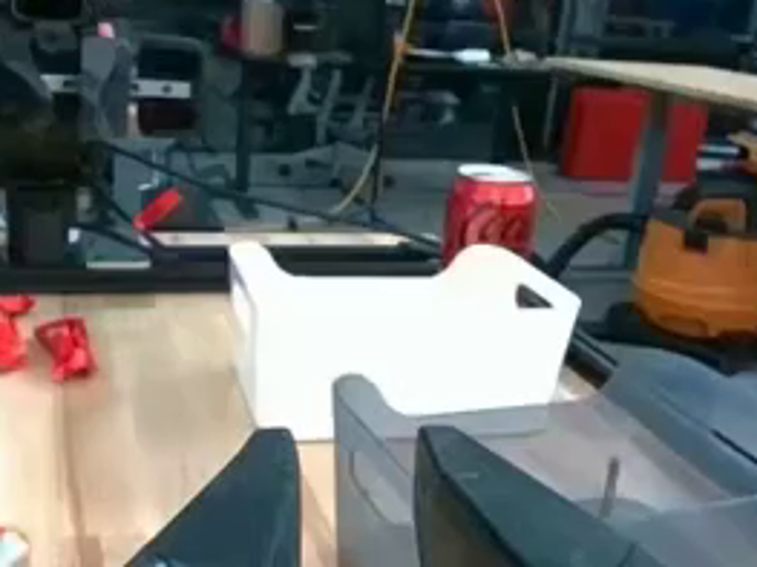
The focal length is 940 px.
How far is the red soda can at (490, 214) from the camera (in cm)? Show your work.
Real span ~ 6.1 cm
Edge pixels: (447, 214), (533, 214)
Span in the image = 533 - 447 = 86 px
Distance = focal length * real span / span in the image = 940 * 6.1 / 86 = 66.7 cm
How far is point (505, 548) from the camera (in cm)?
7.8
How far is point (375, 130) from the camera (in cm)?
410.7
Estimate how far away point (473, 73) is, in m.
4.267
